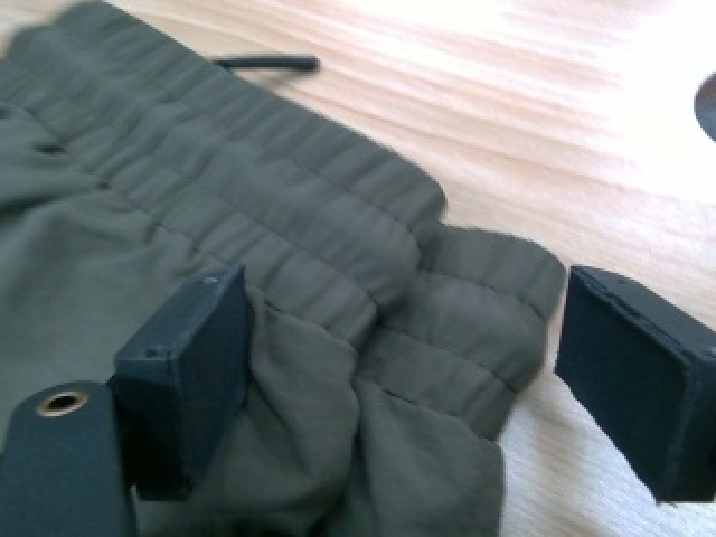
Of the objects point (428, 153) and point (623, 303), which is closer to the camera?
point (623, 303)

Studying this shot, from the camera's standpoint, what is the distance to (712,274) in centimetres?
13.2

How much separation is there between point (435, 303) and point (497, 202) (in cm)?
6.6

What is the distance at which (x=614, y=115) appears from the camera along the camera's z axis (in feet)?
0.539

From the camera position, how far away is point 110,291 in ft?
0.346

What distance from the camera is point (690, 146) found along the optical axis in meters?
0.153

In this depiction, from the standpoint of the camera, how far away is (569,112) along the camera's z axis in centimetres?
16.8

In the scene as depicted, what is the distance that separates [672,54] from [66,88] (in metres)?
0.209

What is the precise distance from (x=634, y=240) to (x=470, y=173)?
0.176 feet

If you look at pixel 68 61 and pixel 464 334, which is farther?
pixel 68 61

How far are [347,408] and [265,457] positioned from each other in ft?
0.055

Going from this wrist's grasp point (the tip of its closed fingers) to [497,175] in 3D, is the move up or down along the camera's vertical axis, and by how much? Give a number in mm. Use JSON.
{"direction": "up", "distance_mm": 37}

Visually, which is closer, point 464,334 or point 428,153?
point 464,334

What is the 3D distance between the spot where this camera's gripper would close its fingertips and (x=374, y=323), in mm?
13

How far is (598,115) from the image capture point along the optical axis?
16.5 cm

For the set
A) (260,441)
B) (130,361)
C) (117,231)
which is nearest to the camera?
(130,361)

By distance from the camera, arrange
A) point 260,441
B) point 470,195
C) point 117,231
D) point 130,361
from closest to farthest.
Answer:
point 130,361 < point 260,441 < point 117,231 < point 470,195

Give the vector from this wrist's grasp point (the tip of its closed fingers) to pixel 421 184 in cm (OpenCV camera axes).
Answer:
(0.4, -2.6, 0.4)

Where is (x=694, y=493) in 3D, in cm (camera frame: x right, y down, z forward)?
(5.0, 3.3, 7.0)

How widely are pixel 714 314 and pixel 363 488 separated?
10.5 cm

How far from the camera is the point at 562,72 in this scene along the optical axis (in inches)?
7.00

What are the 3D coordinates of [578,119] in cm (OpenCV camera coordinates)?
(7.6, -5.1, 16.6)

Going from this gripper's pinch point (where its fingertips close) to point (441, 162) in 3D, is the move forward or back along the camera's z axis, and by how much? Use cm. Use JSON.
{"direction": "forward", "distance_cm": 5.5}

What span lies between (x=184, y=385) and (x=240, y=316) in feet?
0.080

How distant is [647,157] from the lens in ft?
0.505

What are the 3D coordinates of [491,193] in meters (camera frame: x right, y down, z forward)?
(0.043, -0.024, 0.157)

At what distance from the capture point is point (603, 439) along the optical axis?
117 millimetres
